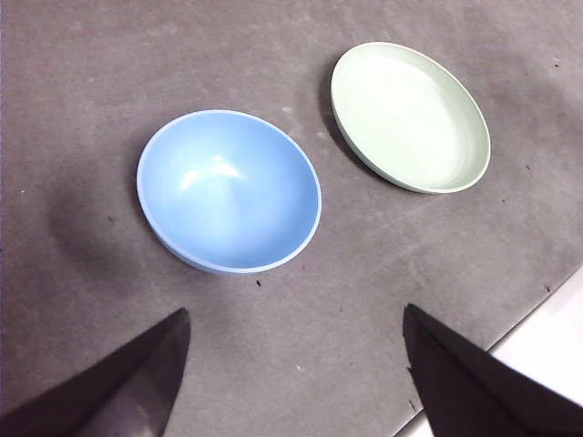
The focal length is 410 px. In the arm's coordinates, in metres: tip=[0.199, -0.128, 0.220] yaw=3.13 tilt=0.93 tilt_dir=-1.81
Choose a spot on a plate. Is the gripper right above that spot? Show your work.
Plate: pixel (408, 116)
Spot straight below the gripper: (215, 404)
Offset right in the picture ≈ 0.191 m
Offset up in the picture ≈ 0.315 m
Picture right, in the arm's axes = (cos(yaw), sin(yaw)) = (cos(3.13), sin(3.13)) = (-1.000, 0.012)
Picture up, in the arm's axes = (-sin(yaw), cos(yaw)) = (-0.012, -1.000)
Move = offset right · picture right + offset up · picture up = 0.191 · (-1.000, 0.012) + 0.315 · (-0.012, -1.000) = (-0.195, -0.313) m
New position = tip + move = (0.199, -0.128) + (-0.195, -0.313) = (0.004, -0.441) m
Length of the move = √((-0.195)² + (-0.313)²) = 0.369 m
Lined up (within 0.02 m)? 0.369 ≥ 0.02, so no
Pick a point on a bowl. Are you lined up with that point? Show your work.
Bowl: pixel (229, 189)
Spot straight below the gripper: (215, 404)
Offset right in the picture ≈ -0.007 m, after correcting for the viewing angle (in raw pixels, the point is right of the landing spot)
Offset up in the picture ≈ 0.167 m
Picture right, in the arm's axes = (cos(yaw), sin(yaw)) = (cos(3.13), sin(3.13)) = (-1.000, 0.012)
Picture up, in the arm's axes = (-sin(yaw), cos(yaw)) = (-0.012, -1.000)
Move = offset right · picture right + offset up · picture up = -0.007 · (-1.000, 0.012) + 0.167 · (-0.012, -1.000) = (0.005, -0.167) m
New position = tip + move = (0.199, -0.128) + (0.005, -0.167) = (0.204, -0.295) m
Length of the move = √(0.005² + (-0.167)²) = 0.167 m
Lined up (within 0.02 m)? 0.167 ≥ 0.02, so no
